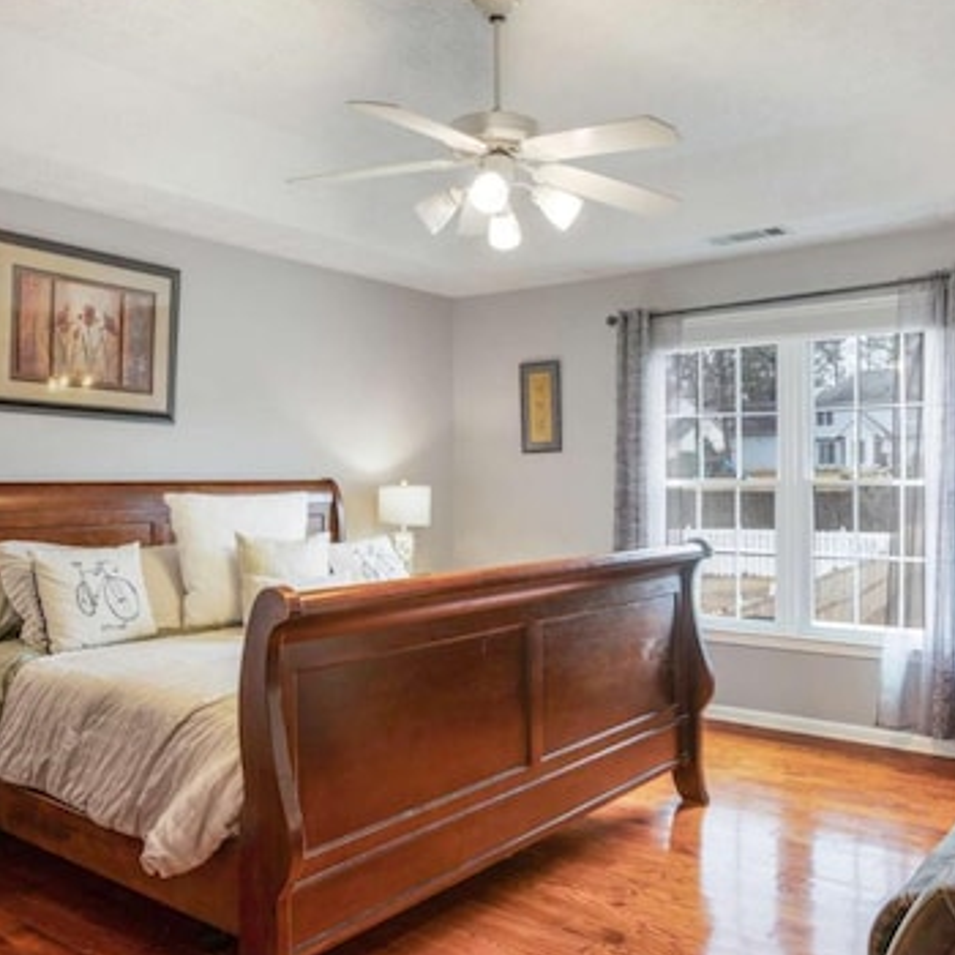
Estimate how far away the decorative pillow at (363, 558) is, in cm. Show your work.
Edge pixels: (329, 565), (404, 557)
Actual size ~ 33.3 cm
Apparent size = sqrt((404 - 329)**2 + (565 - 557)**2) = 75 px
Focal length ~ 940 px
Depth = focal length * actual size / apparent size = 940 * 33.3 / 75 = 417.4 cm
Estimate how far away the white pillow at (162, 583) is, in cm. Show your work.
Edge pixels: (156, 545), (171, 632)
Actual size ~ 35.7 cm
Apparent size = sqrt((171 - 156)**2 + (632 - 545)**2) = 88 px
Depth = focal length * actual size / apparent size = 940 * 35.7 / 88 = 381.3 cm
